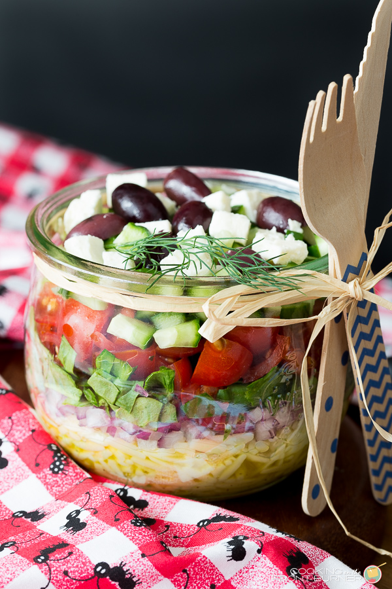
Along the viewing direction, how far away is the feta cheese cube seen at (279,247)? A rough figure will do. Approx. 32 cm
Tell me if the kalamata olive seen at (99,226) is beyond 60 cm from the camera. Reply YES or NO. NO
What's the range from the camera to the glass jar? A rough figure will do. Approx. 31 cm
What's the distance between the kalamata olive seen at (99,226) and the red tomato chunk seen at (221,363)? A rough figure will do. Approx. 8 cm
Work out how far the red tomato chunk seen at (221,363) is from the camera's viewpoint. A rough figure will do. Approx. 30 cm
